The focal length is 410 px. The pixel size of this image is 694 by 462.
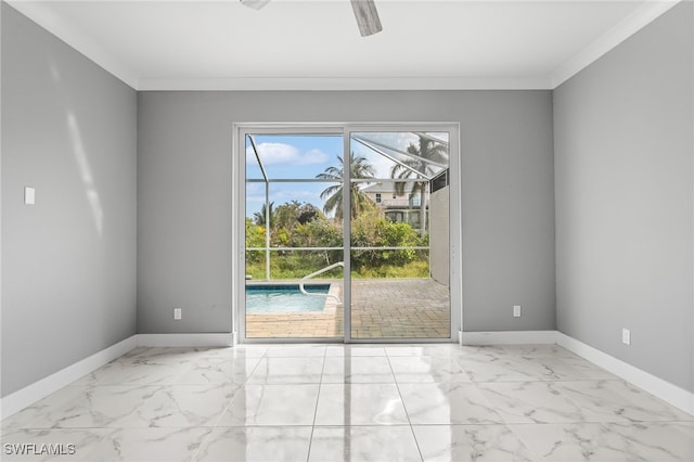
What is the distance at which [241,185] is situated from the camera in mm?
4133

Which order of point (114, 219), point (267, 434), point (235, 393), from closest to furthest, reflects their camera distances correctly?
point (267, 434)
point (235, 393)
point (114, 219)

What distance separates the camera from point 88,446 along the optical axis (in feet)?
6.98

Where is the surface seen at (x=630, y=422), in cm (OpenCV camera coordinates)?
(162, 110, 235)

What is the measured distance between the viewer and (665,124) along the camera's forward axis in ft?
8.65

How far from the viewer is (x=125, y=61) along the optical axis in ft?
11.7

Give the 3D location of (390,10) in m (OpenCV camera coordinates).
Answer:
(0.29, -1.48, 2.75)

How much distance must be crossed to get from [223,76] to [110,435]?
3.08 m

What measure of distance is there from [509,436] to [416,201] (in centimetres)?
237

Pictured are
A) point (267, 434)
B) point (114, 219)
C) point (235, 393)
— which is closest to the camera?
point (267, 434)

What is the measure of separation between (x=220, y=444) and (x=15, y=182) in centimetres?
201

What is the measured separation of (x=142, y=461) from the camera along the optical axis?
1.99m

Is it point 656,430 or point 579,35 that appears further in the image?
point 579,35

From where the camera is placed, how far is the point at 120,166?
12.1ft

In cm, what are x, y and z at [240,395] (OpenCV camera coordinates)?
(-72, 111, 278)

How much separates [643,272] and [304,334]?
2.92 metres

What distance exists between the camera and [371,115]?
13.2 feet

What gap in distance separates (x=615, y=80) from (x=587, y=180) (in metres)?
0.80

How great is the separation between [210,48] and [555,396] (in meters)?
3.61

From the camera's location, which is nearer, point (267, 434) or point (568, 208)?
point (267, 434)

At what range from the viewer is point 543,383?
9.71 feet

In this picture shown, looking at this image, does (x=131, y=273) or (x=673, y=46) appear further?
(x=131, y=273)

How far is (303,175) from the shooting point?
13.7ft
